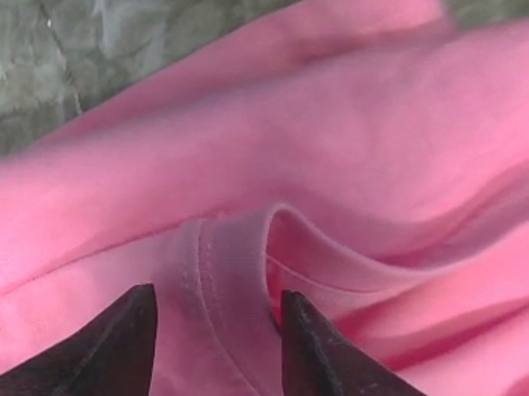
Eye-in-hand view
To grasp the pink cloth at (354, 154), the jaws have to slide right.
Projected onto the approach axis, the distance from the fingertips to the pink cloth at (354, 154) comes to 5cm.
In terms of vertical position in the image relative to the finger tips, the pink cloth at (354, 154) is further up.
